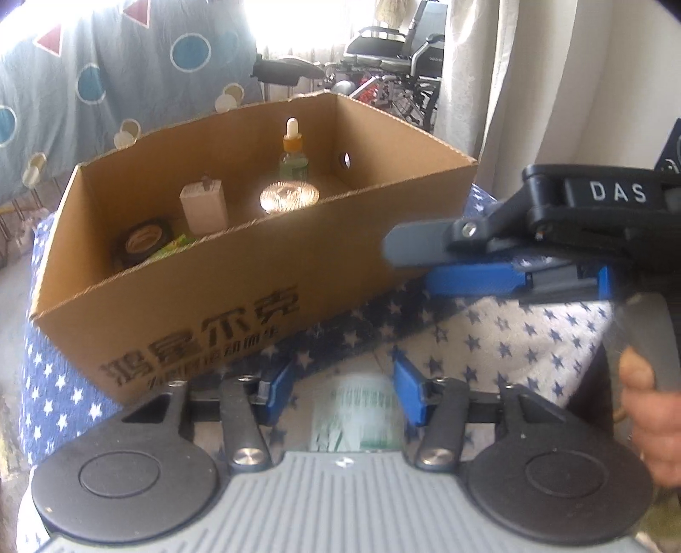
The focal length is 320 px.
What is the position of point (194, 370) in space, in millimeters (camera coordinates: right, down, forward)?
(-104, 57, 201)

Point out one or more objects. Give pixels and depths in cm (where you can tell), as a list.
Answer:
- green-and-white label (358, 419)
- pale curtain (553, 77): 72.1 cm

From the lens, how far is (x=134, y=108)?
1.176 metres

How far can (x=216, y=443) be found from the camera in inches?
6.85

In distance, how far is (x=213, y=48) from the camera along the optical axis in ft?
3.939

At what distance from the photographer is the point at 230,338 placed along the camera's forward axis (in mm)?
199

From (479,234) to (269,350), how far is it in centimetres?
17.4

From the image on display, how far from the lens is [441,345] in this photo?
0.777 feet

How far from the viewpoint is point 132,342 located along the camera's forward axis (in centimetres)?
15.1

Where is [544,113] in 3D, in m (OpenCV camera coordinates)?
(0.708, -0.622, 0.831)

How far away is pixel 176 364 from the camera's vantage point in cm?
18.6

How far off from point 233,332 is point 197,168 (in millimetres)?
214

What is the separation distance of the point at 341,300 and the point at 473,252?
0.142 meters

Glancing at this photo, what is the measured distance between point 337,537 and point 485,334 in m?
0.236

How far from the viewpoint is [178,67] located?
46.02 inches

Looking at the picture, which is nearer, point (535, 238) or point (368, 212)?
point (535, 238)

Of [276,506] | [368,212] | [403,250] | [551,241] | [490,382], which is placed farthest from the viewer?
[490,382]

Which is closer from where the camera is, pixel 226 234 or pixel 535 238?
pixel 535 238
